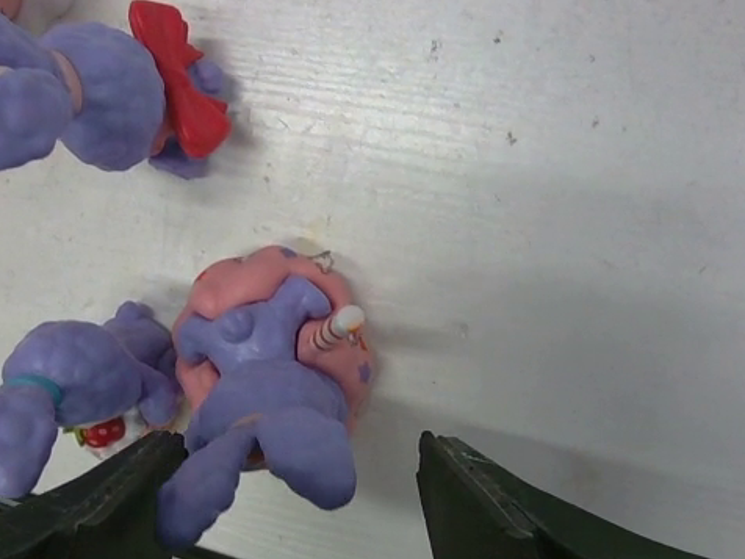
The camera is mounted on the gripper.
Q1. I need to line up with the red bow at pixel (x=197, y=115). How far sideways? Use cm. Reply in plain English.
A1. With respect to the gripper tips, the lateral displacement of the red bow at pixel (x=197, y=115) is 2.5 cm left.

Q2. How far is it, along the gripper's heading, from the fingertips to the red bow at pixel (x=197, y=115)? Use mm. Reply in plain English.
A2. The axial distance from the jaws to the red bow at pixel (x=197, y=115) is 67 mm.

